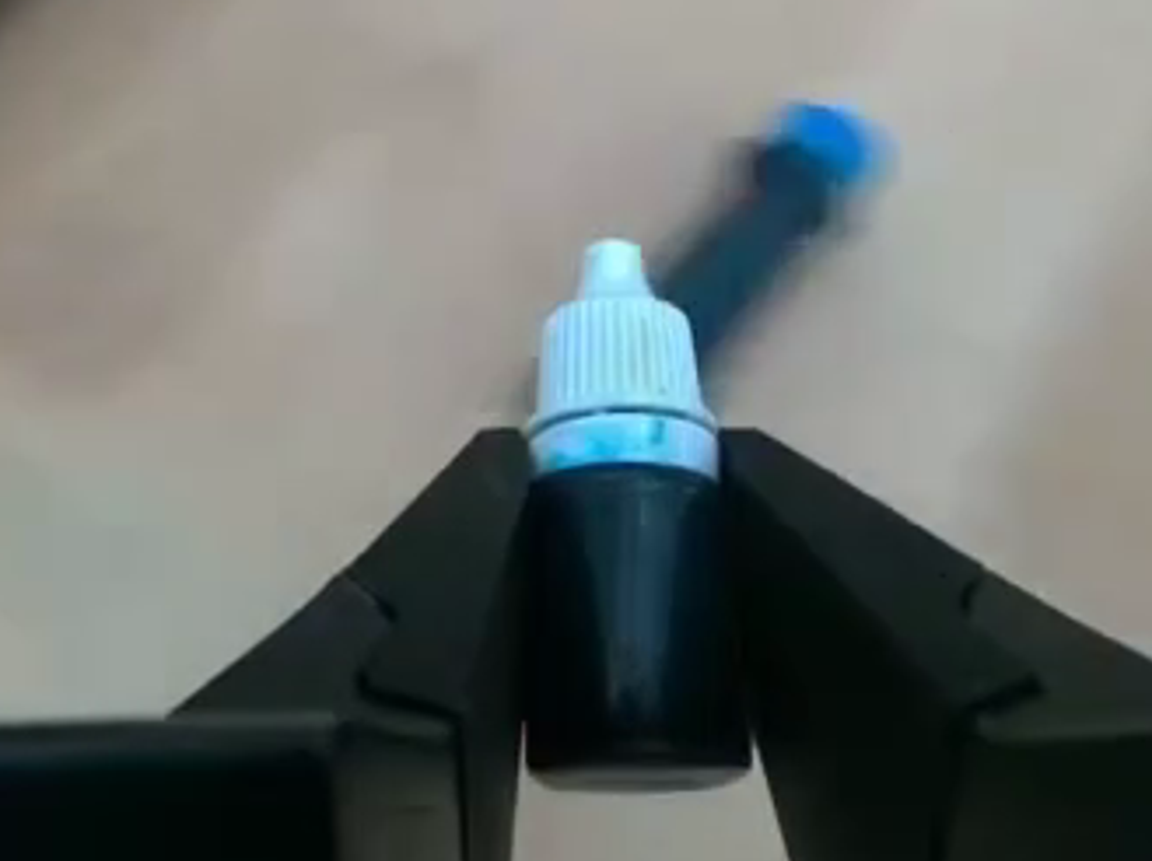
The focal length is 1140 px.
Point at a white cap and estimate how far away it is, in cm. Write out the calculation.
Pixel: (621, 414)
Endpoints: (540, 357), (695, 357)
Span in the image = 695 - 540 = 155 px
Physical span ≈ 1.4 cm
Depth = focal length × physical span / span in the image = 1140 × 1.4 / 155 = 10.3 cm
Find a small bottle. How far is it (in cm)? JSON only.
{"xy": [635, 719], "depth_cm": 8.4}
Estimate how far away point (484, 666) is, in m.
0.067
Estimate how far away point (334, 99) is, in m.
0.182
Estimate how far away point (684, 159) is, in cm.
18.4
